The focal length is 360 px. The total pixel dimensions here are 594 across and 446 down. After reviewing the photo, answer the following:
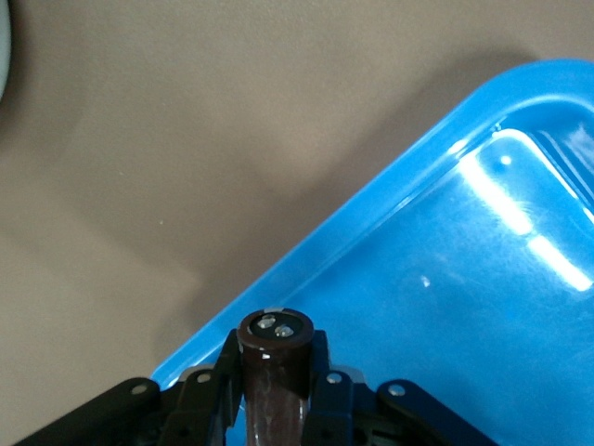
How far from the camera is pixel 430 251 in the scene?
0.17 metres

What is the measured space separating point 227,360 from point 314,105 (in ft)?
0.37

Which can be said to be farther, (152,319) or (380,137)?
(152,319)

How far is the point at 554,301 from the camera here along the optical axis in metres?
0.17

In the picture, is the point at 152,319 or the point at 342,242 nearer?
the point at 342,242

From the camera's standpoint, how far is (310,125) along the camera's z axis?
6.50 inches

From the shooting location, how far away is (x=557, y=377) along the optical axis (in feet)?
0.60

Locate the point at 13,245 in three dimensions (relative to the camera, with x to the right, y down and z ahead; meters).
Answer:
(-0.172, 0.011, 0.214)

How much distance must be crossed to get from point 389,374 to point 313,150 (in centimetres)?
12.9

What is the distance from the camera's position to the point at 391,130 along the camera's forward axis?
0.16m

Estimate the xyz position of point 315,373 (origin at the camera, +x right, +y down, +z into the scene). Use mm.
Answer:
(5, 51, 124)

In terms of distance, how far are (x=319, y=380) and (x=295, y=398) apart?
0.084 feet

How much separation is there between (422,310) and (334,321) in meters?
0.05

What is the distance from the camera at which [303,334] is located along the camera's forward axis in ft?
0.44

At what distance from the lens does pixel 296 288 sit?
0.520ft

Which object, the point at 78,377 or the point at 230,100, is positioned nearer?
the point at 230,100

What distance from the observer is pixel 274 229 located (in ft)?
0.60
